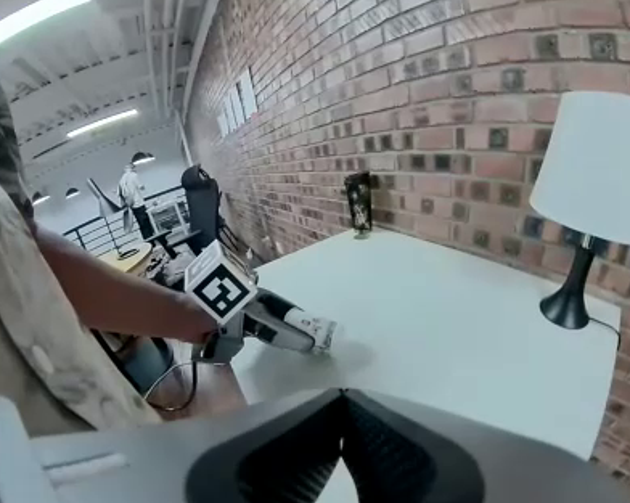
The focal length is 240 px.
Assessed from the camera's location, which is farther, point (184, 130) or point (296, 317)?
point (184, 130)

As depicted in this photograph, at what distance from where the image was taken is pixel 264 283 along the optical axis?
2.094 ft

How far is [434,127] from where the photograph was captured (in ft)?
1.727

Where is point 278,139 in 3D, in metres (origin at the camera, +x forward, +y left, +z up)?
(1.276, 0.203, 0.608)

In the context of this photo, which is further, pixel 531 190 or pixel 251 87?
pixel 251 87

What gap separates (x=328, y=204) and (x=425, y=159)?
0.553 m

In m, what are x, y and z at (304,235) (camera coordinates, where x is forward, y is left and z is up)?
(1.438, 0.062, 0.095)

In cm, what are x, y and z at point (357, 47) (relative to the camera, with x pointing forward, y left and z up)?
(61.5, -10.8, 61.8)

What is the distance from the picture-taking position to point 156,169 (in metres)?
4.258

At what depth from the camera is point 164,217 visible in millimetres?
4306

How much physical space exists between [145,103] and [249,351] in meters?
4.940

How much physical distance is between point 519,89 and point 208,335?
68.3cm

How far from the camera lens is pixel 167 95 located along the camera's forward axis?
340.2 centimetres

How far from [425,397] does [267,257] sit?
90.12 inches

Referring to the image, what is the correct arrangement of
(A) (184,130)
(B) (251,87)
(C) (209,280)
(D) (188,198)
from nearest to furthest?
1. (C) (209,280)
2. (B) (251,87)
3. (D) (188,198)
4. (A) (184,130)

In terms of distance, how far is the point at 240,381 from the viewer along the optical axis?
0.355 meters

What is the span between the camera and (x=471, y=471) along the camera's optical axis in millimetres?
39

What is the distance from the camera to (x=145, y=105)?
3.523 m

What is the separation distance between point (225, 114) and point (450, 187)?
2087mm

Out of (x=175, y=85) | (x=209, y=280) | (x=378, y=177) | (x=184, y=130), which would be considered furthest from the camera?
(x=184, y=130)

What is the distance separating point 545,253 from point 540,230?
0.169ft

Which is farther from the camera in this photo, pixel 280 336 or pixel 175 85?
pixel 175 85

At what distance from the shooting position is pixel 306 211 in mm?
1306
